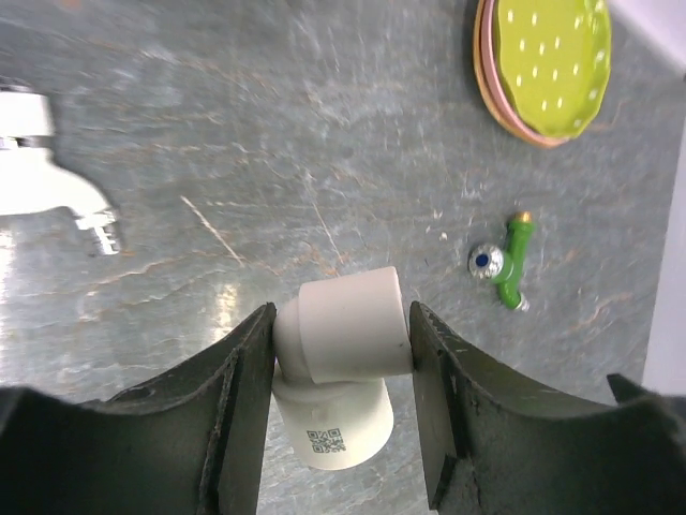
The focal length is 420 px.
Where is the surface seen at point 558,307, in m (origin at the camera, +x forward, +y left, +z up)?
(0.548, -0.275, -0.063)

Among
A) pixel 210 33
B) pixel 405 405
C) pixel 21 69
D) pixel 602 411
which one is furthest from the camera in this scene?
pixel 405 405

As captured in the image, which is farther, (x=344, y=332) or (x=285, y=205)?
(x=285, y=205)

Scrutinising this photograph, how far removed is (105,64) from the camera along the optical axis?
0.266 meters

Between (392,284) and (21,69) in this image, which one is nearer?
(392,284)

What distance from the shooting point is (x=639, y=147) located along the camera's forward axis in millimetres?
625

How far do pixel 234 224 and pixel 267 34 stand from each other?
0.147 m

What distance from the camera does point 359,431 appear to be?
13.1 cm

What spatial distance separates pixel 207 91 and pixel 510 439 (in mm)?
306

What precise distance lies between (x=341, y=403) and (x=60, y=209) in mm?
234

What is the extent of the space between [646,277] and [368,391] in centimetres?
71.7

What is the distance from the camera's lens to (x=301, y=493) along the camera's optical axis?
367mm

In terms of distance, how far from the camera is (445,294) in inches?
17.25

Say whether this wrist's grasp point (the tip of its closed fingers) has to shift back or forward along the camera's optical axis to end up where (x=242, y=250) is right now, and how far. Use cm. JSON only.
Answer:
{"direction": "forward", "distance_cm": 17.3}

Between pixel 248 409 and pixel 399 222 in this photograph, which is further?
pixel 399 222

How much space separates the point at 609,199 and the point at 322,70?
46.9 centimetres

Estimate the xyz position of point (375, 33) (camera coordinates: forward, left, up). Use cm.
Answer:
(36.9, -2.3, 19.9)

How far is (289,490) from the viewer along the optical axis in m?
0.361

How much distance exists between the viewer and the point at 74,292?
26.7 centimetres

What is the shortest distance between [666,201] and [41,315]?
33.15 inches

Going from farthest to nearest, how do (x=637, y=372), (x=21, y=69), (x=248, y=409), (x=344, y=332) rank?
(x=637, y=372) > (x=21, y=69) > (x=344, y=332) > (x=248, y=409)

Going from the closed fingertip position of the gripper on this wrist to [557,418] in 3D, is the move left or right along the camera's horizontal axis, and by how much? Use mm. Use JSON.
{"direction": "right", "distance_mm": 26}

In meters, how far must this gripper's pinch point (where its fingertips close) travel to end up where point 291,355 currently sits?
0.030

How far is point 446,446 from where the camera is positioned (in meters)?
0.094

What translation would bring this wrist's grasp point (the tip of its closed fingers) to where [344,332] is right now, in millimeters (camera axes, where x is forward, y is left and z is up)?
(-27, 0, -2)

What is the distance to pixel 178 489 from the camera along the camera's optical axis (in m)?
0.060

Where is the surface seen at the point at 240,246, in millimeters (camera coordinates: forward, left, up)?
(321, 83, 10)
